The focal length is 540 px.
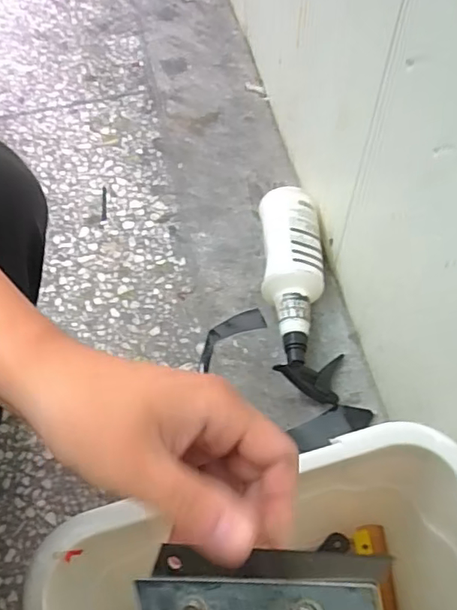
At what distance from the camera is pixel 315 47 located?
0.813 meters

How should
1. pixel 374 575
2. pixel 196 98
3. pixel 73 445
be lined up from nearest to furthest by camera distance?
pixel 374 575
pixel 73 445
pixel 196 98

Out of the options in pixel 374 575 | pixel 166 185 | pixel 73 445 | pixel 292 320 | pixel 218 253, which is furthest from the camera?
pixel 166 185

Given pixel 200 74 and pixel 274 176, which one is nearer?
pixel 274 176

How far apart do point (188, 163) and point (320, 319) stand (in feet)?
1.230

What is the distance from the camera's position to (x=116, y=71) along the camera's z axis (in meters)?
1.093

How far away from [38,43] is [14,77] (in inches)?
4.39

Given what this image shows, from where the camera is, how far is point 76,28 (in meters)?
1.185

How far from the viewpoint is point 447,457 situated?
39.0 centimetres

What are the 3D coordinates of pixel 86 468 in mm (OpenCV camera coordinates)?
(-56, 64, 206)

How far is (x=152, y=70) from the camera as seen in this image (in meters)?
1.088

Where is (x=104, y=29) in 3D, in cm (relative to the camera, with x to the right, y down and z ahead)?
(-25.3, -55.6, 118.4)

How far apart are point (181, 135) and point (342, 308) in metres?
0.442

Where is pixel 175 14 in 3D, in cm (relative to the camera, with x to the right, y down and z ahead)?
(-11.0, -59.2, 119.8)

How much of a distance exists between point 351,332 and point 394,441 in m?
0.363

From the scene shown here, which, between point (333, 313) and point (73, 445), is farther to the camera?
point (333, 313)

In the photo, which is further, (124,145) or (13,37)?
(13,37)

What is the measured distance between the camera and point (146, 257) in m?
0.843

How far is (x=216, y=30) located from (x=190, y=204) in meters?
0.465

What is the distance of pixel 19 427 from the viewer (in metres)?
0.688

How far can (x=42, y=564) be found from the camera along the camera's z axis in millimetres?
352

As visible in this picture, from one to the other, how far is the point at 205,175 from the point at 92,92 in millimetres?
306

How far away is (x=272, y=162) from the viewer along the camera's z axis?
0.935m
